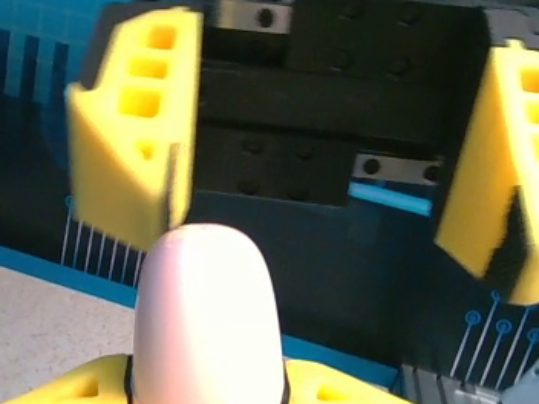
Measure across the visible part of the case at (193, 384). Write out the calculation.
True span: about 1.9 cm
Edges: (133, 384), (284, 386)
Apparent span = sqrt((284 - 133)^2 + (386 - 384)^2) = 151 px
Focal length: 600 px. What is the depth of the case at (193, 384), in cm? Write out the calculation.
Depth = focal length * true span / apparent span = 600 * 1.9 / 151 = 7.5 cm
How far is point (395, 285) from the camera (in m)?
0.733
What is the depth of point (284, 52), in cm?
17.9
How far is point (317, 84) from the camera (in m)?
0.179
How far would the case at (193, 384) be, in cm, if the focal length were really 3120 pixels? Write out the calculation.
Depth = focal length * true span / apparent span = 3120 * 1.9 / 151 = 39.3 cm
